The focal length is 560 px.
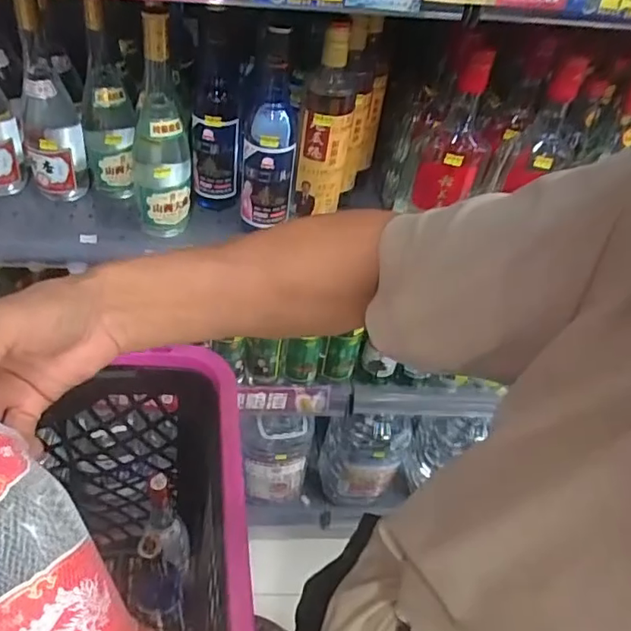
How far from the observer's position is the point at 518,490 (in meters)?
0.268

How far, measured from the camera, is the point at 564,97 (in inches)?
25.27

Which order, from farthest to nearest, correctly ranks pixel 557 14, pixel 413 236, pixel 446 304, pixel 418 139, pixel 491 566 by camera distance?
pixel 418 139, pixel 557 14, pixel 413 236, pixel 446 304, pixel 491 566

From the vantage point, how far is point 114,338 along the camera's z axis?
0.334m

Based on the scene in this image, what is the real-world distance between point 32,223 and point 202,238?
0.227m

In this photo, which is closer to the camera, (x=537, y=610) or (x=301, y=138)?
(x=537, y=610)

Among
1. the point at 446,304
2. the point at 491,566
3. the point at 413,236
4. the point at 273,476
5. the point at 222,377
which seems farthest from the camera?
the point at 273,476

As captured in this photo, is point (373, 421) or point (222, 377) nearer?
point (222, 377)

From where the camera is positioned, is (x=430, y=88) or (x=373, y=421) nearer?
(x=430, y=88)

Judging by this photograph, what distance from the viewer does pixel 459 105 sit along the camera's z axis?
0.649 meters

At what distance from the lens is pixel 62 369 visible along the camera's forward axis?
32.6cm

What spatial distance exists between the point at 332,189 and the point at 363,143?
0.299 feet

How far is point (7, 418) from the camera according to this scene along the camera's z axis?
12.81 inches

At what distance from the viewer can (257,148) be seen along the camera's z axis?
63.8cm

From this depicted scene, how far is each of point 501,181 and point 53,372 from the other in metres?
0.611

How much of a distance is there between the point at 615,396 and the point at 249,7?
46.1 centimetres

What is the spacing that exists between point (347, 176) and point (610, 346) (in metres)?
0.591

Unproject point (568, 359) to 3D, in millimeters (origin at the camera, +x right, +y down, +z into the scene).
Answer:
(108, 18, 253)

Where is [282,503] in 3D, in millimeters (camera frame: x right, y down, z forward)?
(-75, 398, 1200)

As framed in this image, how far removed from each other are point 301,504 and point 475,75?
91.7cm

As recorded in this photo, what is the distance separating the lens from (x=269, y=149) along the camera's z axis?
2.112 feet

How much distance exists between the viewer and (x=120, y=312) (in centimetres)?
33.3

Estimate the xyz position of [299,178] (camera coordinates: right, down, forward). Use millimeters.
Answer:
(-22, -176, 708)
